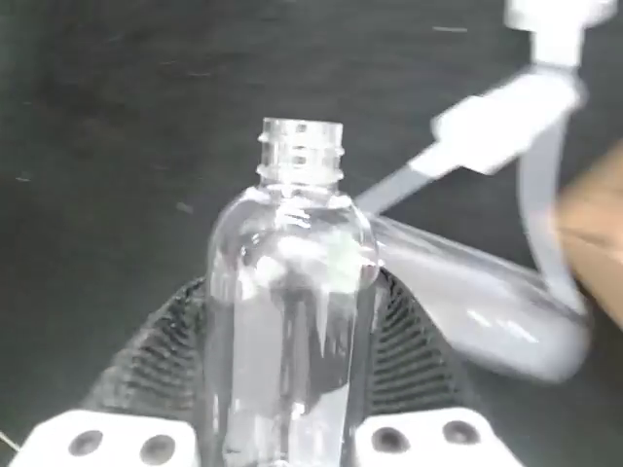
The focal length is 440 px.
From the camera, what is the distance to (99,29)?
17.5 cm

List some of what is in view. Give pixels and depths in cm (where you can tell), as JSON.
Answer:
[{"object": "capped bottle", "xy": [487, 311], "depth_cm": 19.7}, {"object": "clear bottle", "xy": [293, 244]}]

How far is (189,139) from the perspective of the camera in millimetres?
183

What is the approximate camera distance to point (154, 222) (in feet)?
0.623

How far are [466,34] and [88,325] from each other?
0.202m

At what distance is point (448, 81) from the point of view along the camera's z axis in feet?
0.594

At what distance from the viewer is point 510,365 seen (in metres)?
0.204

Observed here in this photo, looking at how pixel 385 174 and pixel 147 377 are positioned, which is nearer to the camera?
pixel 147 377

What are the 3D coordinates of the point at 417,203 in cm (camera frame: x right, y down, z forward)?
(4.9, -1.2, 19.1)

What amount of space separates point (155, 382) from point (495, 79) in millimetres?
168

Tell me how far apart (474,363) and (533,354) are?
0.086ft

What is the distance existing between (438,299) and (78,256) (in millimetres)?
158

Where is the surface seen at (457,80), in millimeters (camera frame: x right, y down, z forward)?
(62, -61, 181)

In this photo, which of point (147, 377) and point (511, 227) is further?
point (511, 227)

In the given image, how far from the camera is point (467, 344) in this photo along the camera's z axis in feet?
0.654

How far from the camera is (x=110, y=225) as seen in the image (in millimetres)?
190

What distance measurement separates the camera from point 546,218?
0.191 metres

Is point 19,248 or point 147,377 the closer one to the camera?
point 147,377
